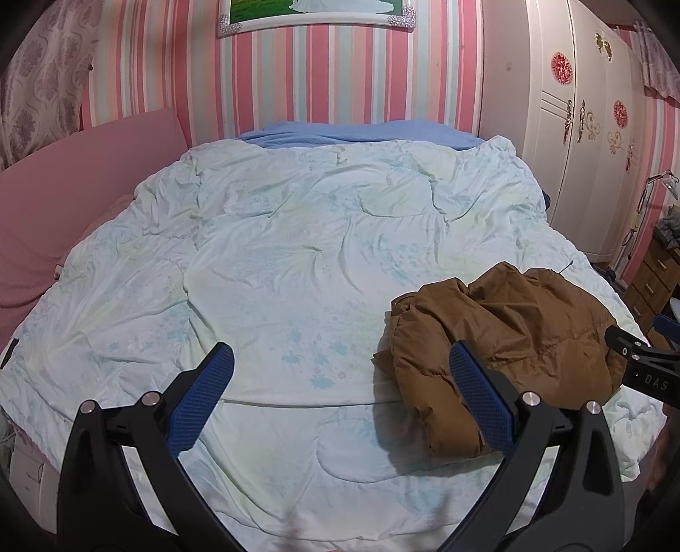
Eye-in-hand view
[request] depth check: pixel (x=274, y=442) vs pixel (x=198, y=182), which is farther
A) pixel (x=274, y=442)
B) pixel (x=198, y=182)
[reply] B) pixel (x=198, y=182)
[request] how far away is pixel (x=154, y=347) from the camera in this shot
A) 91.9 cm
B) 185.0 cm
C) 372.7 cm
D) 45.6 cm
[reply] D) 45.6 cm
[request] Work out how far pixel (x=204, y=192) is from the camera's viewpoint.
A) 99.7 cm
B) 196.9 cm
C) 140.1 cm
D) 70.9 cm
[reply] A) 99.7 cm
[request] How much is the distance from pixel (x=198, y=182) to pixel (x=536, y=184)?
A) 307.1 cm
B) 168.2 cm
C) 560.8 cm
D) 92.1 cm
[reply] B) 168.2 cm
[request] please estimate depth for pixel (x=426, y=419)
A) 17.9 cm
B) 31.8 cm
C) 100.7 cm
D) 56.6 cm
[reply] B) 31.8 cm
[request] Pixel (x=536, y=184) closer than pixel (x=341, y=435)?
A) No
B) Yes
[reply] A) No
